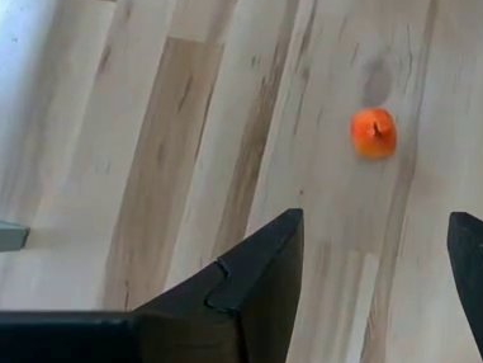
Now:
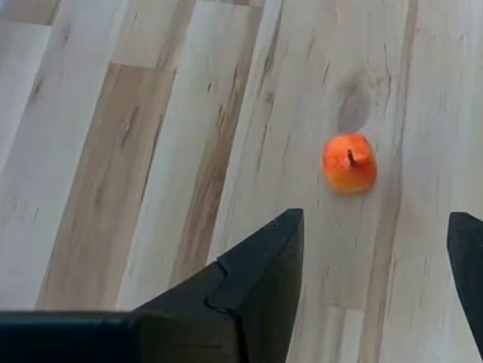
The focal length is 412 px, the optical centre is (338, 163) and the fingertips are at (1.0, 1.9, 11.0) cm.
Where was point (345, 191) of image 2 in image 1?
[368, 156]
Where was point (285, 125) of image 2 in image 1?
[319, 97]
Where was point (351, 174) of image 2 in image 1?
[375, 143]
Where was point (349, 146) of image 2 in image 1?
[374, 119]
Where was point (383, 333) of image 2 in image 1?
[395, 274]
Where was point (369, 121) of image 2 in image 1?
[391, 95]
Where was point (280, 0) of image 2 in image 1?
out of view
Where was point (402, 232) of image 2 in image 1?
[415, 192]
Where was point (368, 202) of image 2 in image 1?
[388, 166]
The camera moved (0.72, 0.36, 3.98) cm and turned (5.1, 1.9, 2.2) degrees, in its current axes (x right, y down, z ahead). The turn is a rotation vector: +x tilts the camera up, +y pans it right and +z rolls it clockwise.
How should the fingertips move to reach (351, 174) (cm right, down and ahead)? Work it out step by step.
Same point in image 1: (375, 143)
Lens distortion: small
With the camera's turn undone = (375, 143) rotated by (-5.1, -1.9, -2.2) degrees = (361, 179)
Shift in x = 361 − 351 = 10 px
Pixels from centre = 361 − 338 = 23 px
Depth = (focal length × move right − pixels from centre × move ahead) / shift = (412 × 0.72 − 23 × 3.98) / 10 = (296.64 − 91.54) / 10 = 205.1 / 10 = 20.5 cm
Right of the camera = (x − centre x) × depth / focal length = (351 − 338) × 20.5 / 412 = 0.6 cm
Down from the camera = (y − centre y) × depth / focal length = (174 − 163) × 20.5 / 412 = 0.5 cm
From the fingertips = (right, down, depth) − fingertips = (0.6, 0.5, 20.5) − (1.0, 1.9, 11.0) = (-0.4, -1.4, 9.5) cm
Between the fingers? no
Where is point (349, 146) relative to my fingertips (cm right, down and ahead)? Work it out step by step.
Same point in image 1: (374, 119)
Lens distortion: small
With the camera's turn undone = (374, 119) rotated by (-5.1, -1.9, -2.2) degrees = (359, 155)
Shift in x = 359 − 349 = 10 px
Pixels from centre = 359 − 338 = 21 px
Depth = (focal length × move right − pixels from centre × move ahead) / shift = (412 × 0.72 − 21 × 3.98) / 10 = (296.64 − 83.58) / 10 = 213.06 / 10 = 21.3 cm
Right of the camera = (x − centre x) × depth / focal length = (349 − 338) × 21.3 / 412 = 0.6 cm
Down from the camera = (y − centre y) × depth / focal length = (146 − 163) × 21.3 / 412 = -0.9 cm
From the fingertips = (right, down, depth) − fingertips = (0.6, -0.9, 21.3) − (1.0, 1.9, 11.0) = (-0.4, -2.8, 10.3) cm
Between the fingers? no
